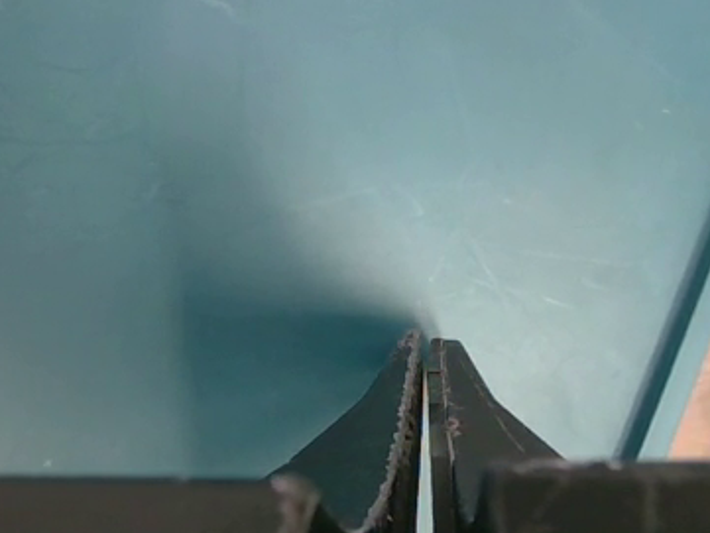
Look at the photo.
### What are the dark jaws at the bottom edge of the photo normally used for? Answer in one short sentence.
They are used for gripping and picking up objects.

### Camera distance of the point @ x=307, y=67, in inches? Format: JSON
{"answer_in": 5.4}

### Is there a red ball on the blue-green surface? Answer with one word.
No

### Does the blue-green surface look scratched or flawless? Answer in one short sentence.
The surface looks lightly scratched and scuffed.

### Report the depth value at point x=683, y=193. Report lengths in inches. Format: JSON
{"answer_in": 6.3}

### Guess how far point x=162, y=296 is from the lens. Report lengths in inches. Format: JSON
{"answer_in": 5.2}

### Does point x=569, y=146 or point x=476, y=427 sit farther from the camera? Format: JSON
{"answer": "point x=569, y=146"}

